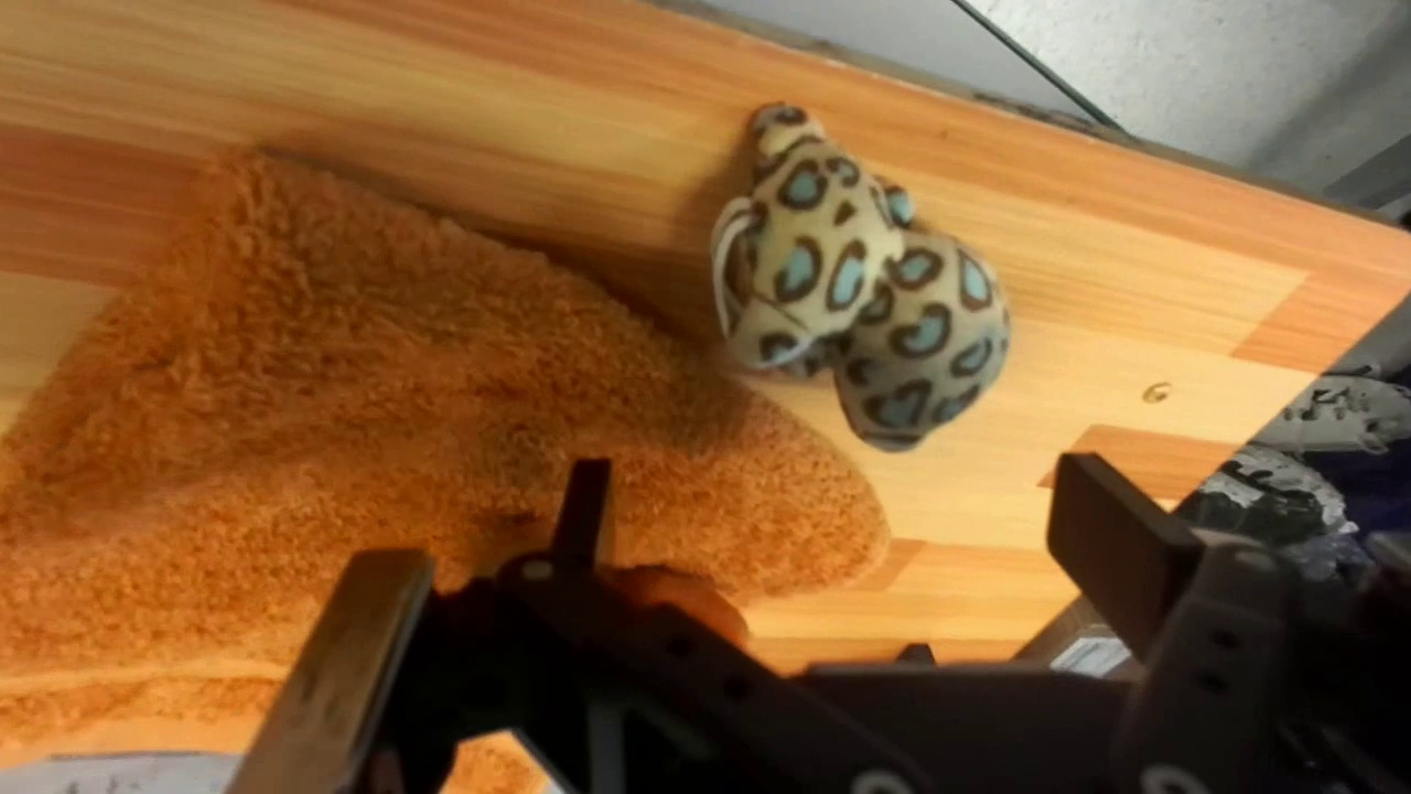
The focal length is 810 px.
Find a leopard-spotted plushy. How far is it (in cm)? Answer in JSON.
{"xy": [810, 247], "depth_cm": 14.1}
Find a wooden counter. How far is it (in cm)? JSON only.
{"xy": [1101, 321], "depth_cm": 21.0}
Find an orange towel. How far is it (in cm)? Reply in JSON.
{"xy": [442, 397], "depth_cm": 16.4}
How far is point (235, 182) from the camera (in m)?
0.138
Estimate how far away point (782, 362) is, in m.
0.155
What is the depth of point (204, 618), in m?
0.180
